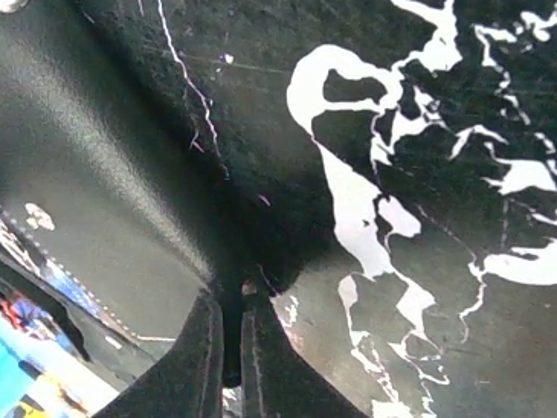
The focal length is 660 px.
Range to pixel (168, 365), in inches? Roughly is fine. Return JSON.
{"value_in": 4}
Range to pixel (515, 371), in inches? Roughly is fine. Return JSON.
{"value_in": 5}
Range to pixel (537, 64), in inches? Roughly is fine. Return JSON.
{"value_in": 3}
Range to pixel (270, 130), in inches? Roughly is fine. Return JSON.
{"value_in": 4}
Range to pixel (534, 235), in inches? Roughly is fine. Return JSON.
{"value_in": 4}
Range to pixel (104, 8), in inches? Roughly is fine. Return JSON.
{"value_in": 4}
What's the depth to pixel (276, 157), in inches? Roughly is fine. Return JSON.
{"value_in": 4}
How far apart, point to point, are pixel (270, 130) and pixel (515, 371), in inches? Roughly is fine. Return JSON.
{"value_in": 2}
